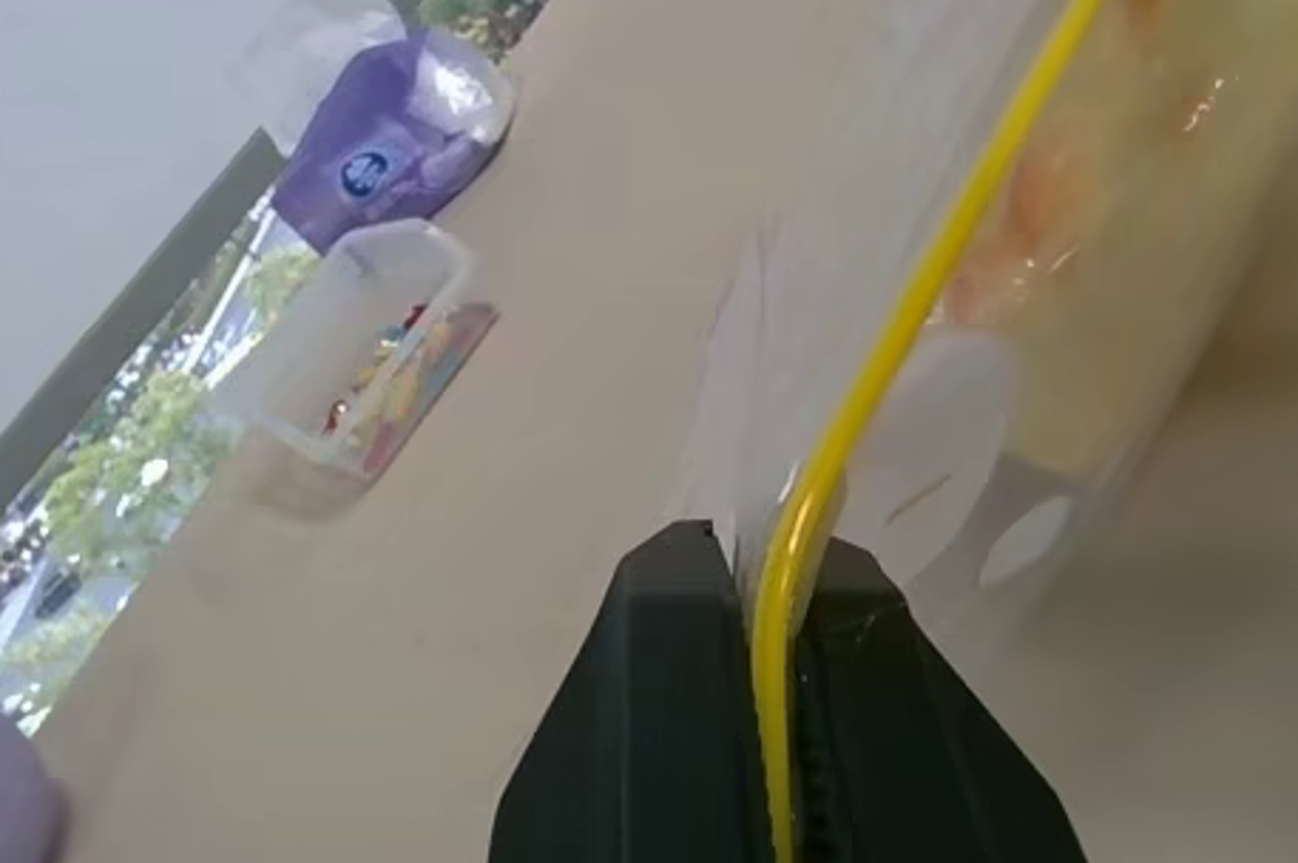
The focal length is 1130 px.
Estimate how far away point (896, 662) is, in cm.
6.9
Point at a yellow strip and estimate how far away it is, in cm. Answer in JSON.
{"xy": [805, 523], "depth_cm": 7.7}
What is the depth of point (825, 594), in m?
0.07
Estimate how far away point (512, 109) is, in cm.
52.8
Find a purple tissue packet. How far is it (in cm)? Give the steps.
Location: (413, 117)
Endpoints: (304, 239), (473, 51)
Apparent size = √((473 − 304)² + (239 − 51)²) = 253 px
True size ≈ 11.8 cm
Distance = focal length × true size / apparent size = 1130 × 11.8 / 253 = 52.7 cm
